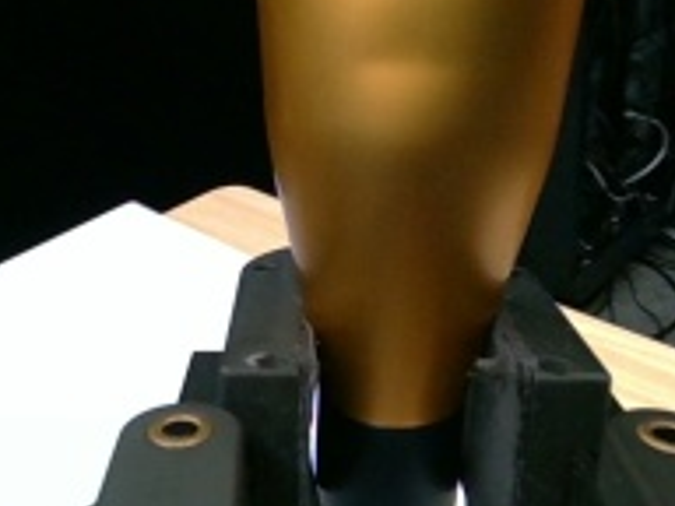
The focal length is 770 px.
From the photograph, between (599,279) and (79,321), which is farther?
(599,279)

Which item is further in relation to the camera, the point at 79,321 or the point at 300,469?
the point at 79,321

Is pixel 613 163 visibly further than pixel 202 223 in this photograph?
Yes

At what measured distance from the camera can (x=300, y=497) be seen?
0.08m

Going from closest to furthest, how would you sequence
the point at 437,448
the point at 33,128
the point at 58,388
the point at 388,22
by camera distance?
1. the point at 388,22
2. the point at 437,448
3. the point at 58,388
4. the point at 33,128

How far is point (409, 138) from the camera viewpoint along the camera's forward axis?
0.07 metres

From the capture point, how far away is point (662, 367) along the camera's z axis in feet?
1.40

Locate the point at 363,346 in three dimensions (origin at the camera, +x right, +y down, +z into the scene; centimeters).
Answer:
(0.3, 1.0, 7.9)

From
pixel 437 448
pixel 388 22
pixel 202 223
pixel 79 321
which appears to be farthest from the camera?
pixel 202 223

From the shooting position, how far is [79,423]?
15.60 inches

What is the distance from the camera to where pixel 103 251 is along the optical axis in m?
0.55

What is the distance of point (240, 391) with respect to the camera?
0.07 metres

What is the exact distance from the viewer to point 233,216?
0.62 metres

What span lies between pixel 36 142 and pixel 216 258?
1.688ft

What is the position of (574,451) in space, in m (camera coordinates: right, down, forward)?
(0.022, 0.019, 0.073)

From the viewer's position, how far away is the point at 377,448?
0.08 metres

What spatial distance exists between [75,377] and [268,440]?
1.276ft

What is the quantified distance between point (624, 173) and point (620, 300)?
271 millimetres

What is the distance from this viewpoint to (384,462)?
8.4 cm

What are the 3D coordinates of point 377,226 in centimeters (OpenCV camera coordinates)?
(0.4, -0.2, 7.1)

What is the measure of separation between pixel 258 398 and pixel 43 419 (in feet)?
1.22

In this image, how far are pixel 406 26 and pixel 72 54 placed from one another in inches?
38.45
